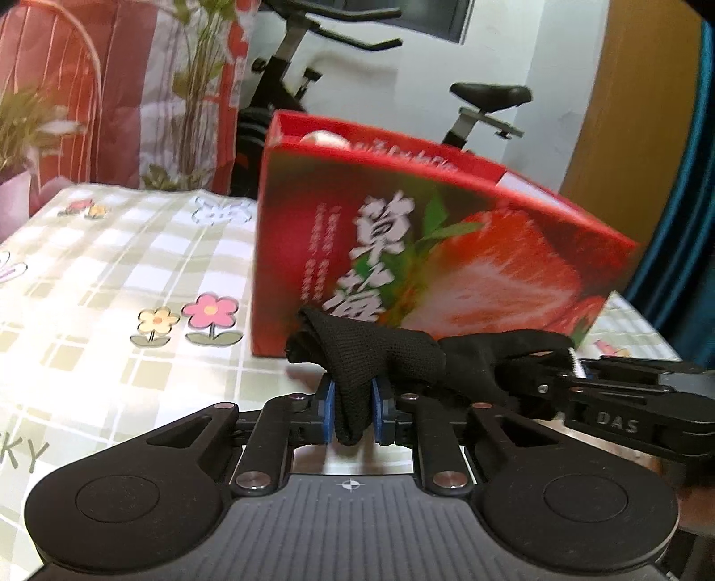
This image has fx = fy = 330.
Pixel [600, 404] is how far from the camera? 5.0 in
Which one is closer to the lens, pixel [410, 187] or pixel [474, 69], in this image? pixel [410, 187]
When you look at this photo, can you tell me which of the two, pixel [411, 250] or pixel [571, 306], is positioned farther away from the camera that took it? pixel [571, 306]
Depth of pixel [447, 233] from the viewer? 6.9 in
what is distance of pixel [95, 272] to the camera 8.8 in
